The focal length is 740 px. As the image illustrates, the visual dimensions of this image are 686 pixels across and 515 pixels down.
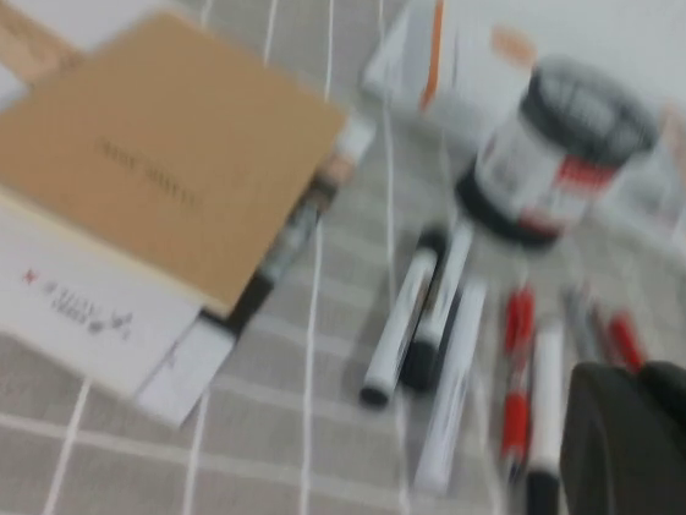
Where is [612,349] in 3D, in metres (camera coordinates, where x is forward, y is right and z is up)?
(0.457, 0.165, -0.056)

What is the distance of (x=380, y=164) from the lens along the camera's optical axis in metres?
0.505

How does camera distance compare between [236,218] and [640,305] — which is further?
[640,305]

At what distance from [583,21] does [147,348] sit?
614 millimetres

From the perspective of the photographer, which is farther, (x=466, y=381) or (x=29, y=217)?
(x=466, y=381)

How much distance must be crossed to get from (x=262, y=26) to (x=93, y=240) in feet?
0.927

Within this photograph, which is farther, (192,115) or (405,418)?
(192,115)

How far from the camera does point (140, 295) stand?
0.344 meters

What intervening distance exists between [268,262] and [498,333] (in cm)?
14.3

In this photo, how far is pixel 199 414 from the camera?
1.052ft

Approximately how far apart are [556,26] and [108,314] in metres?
0.604

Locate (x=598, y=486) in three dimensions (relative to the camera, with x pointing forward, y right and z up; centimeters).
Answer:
(9.9, 3.4, -3.0)

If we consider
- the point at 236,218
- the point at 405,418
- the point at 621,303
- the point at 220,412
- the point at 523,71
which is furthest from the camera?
the point at 523,71

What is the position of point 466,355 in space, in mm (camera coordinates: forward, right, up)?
(393, 65, -52)

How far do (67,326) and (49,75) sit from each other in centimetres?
17.5

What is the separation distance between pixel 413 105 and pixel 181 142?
0.225 metres

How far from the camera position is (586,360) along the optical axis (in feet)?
1.474

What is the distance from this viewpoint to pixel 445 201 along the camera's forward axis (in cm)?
50.7

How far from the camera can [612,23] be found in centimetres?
76.1

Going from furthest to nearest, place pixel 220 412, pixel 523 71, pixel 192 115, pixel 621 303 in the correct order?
pixel 523 71, pixel 621 303, pixel 192 115, pixel 220 412

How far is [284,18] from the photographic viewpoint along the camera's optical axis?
591 mm

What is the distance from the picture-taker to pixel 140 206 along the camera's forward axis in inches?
14.44

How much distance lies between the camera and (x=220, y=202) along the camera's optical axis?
0.394 metres
